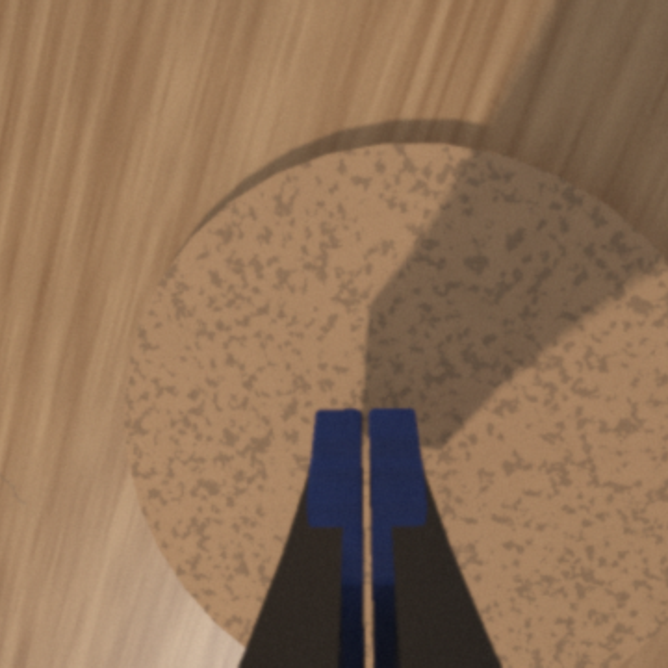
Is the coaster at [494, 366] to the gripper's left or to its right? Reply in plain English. Horizontally, the coaster at [494, 366] is offset from the gripper to the right.
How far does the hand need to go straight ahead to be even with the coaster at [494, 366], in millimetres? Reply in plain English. Depth-wise, along the approach, the coaster at [494, 366] lies in front of the fingers by 10 millimetres.
